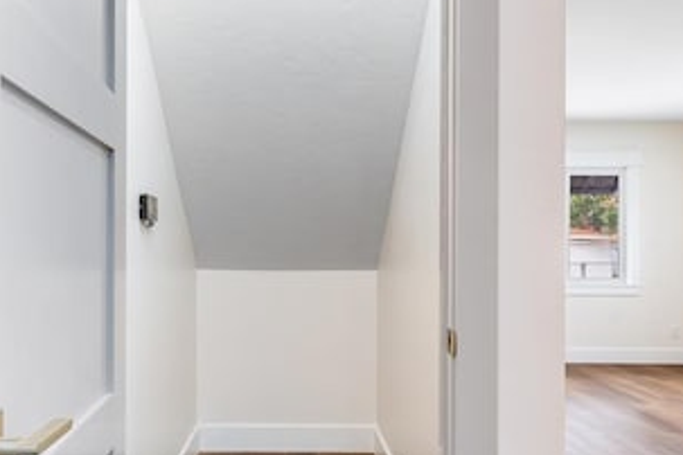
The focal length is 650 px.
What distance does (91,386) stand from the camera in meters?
1.12

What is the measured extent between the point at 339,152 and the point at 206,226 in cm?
82

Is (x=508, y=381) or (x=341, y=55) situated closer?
(x=508, y=381)

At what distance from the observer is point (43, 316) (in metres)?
0.90

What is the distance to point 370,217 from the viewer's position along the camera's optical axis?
327cm

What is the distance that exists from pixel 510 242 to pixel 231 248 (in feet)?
7.18

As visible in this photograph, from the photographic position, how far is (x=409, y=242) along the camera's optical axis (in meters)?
2.74

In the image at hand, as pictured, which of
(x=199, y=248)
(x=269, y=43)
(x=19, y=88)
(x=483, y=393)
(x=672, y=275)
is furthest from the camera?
(x=672, y=275)

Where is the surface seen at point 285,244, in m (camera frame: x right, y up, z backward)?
(-0.31, -0.10, -3.40)

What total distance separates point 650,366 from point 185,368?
5320 mm

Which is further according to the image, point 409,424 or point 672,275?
point 672,275

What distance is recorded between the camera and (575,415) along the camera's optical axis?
462 centimetres

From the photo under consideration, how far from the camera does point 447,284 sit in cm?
148

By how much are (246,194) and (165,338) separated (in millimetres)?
814

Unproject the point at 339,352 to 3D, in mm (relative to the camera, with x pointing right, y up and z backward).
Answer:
(-24, -706, -3603)

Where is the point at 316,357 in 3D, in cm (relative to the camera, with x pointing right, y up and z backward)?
(-15, -73, -358)

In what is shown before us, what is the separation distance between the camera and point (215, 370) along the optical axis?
3530 mm

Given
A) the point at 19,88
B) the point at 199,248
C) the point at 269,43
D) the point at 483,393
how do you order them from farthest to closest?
the point at 199,248 > the point at 269,43 > the point at 483,393 > the point at 19,88

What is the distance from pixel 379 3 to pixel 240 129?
791 mm

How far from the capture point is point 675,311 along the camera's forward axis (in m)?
6.91

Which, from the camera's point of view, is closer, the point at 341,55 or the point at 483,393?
the point at 483,393

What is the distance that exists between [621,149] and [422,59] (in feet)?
16.9

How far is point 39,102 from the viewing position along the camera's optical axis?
881 millimetres
